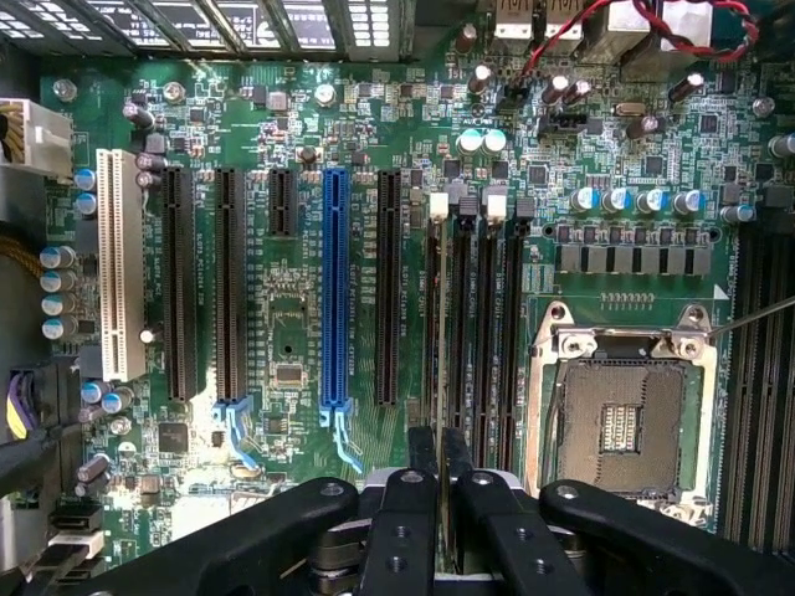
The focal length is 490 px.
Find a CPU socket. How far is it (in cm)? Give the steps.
Pixel: (620, 428)
Endpoints: (528, 396), (713, 404)
Apparent span = √((713 - 528)² + (404 - 396)²) = 185 px
True span ≈ 7.6 cm
Distance = focal length × true span / apparent span = 490 × 7.6 / 185 = 20.1 cm
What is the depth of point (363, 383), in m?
0.197
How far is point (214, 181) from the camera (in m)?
0.188
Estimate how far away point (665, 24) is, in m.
0.155
